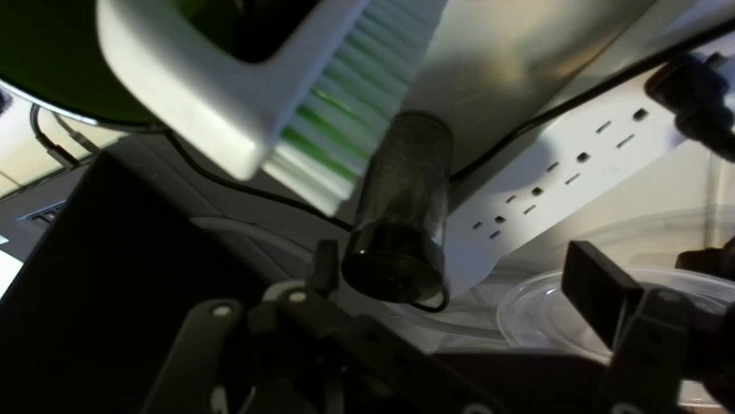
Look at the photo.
the point at [153, 158] or the point at [367, 58] nearer camera - The point at [367, 58].
distance from the point at [467, 194] to the point at [140, 45] - 18.2 cm.
the point at [670, 237] depth estimate - 25.9 cm.
the point at [653, 257] camera range - 27.4 cm.
camera range to the point at [604, 112] - 17.4 cm.
d(the point at [604, 112], the point at [670, 237]) - 13.5 cm.
